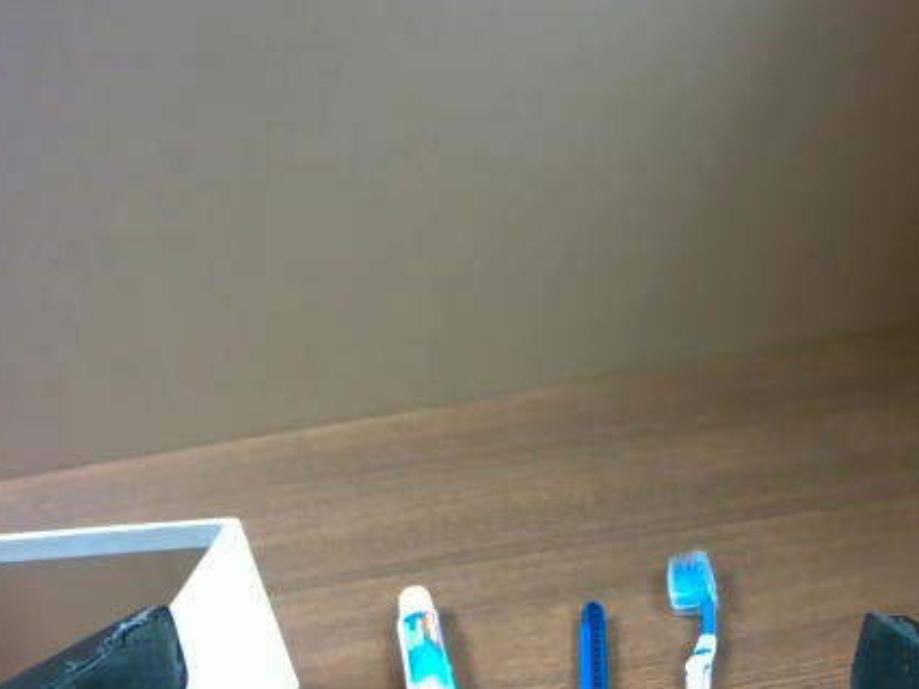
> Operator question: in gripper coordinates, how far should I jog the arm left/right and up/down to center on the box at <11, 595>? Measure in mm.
It's 248 mm left and 154 mm down.
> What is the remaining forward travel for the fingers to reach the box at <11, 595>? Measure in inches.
Roughly 7.2 in ahead of the tips.
